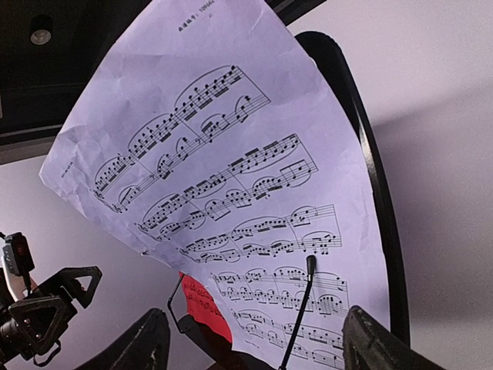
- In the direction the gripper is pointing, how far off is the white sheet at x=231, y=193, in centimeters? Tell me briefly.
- Something like 8.6 centimetres.
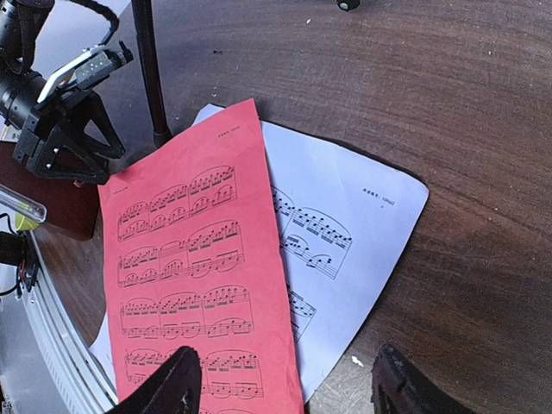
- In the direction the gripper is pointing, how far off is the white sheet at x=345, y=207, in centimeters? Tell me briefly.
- Something like 9.1 centimetres.
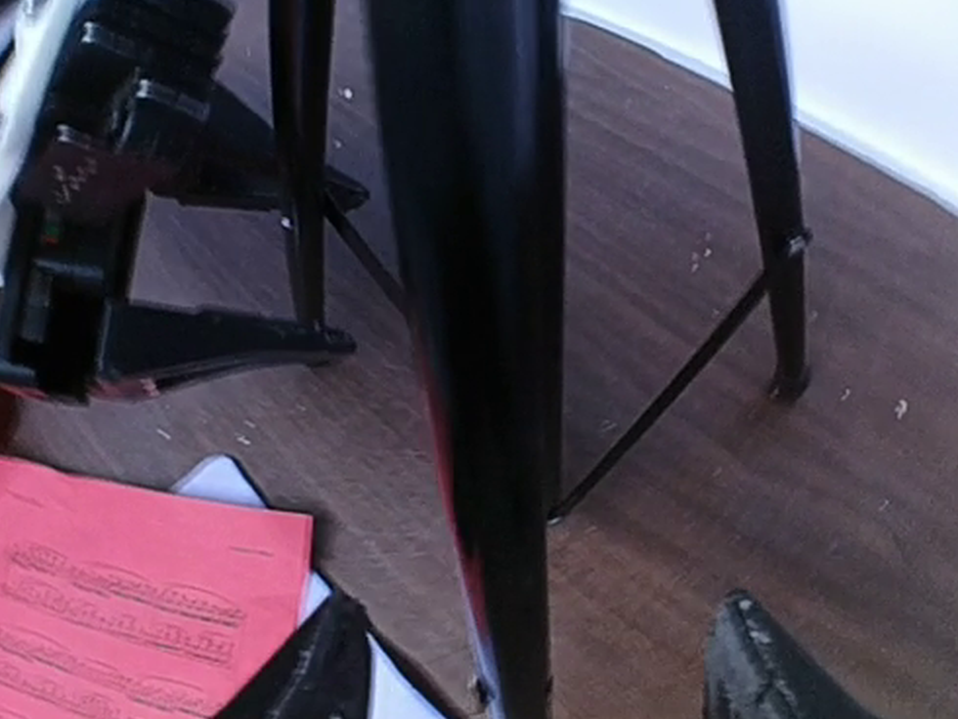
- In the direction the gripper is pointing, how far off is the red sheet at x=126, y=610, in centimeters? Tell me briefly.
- Something like 9.9 centimetres.
